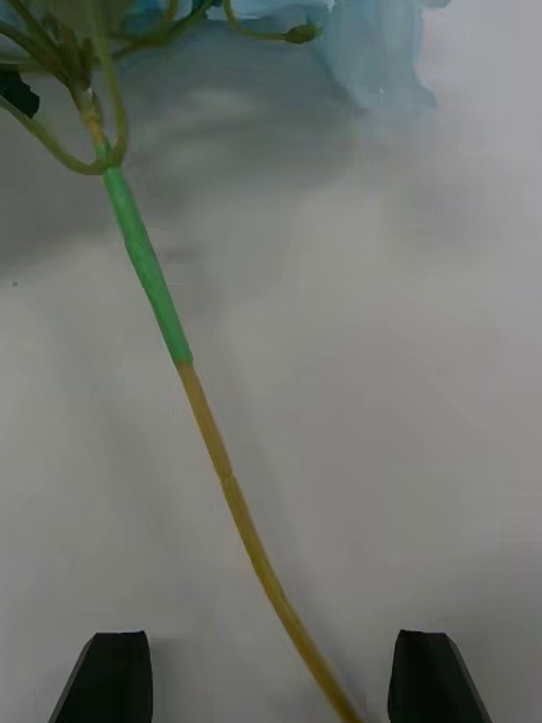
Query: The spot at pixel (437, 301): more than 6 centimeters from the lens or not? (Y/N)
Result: Y
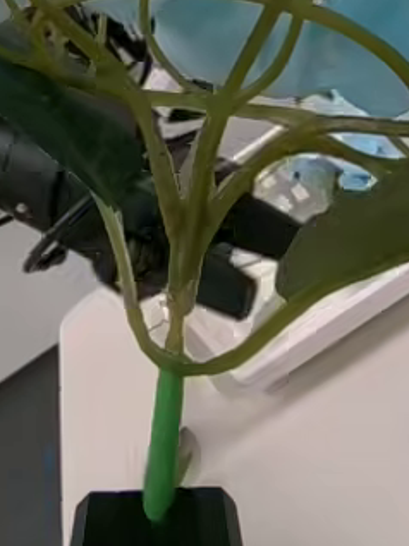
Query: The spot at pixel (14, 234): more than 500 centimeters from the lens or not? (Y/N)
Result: N
